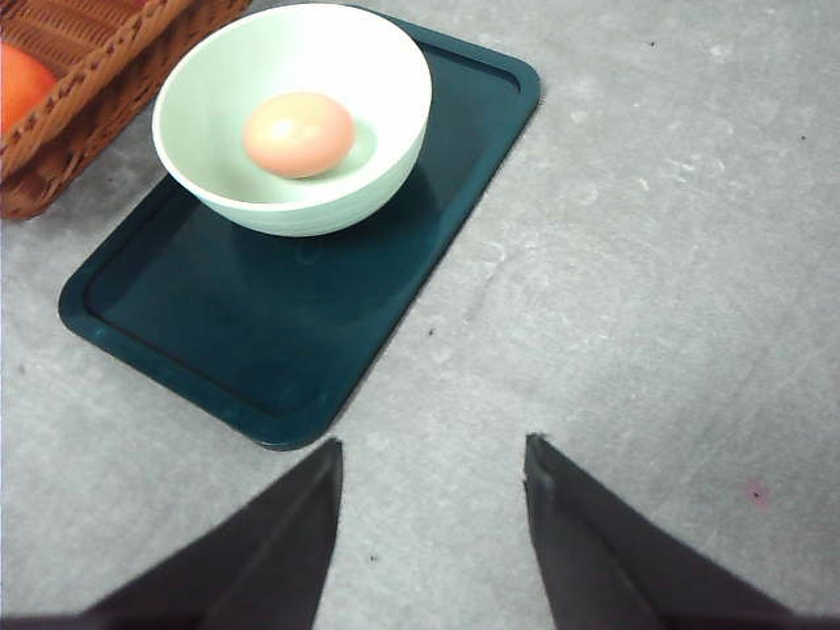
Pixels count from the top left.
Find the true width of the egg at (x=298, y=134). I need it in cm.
5.7 cm
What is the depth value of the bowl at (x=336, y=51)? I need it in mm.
320 mm
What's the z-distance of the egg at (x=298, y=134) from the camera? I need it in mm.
300 mm
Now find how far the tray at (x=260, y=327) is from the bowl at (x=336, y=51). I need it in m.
0.153 m
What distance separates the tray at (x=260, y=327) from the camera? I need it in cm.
29.8 cm
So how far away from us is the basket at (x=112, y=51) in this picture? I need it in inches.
12.4 in
